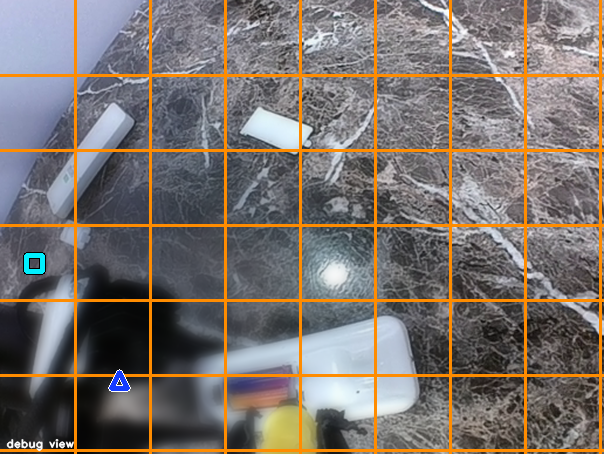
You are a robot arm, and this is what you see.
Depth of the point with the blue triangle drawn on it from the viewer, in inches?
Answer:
Somewhere near 4.8 inches.
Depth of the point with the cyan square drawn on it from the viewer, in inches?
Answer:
About 15.8 inches from the camera.
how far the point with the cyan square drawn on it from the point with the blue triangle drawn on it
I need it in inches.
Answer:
It comes to 14.8 inches.
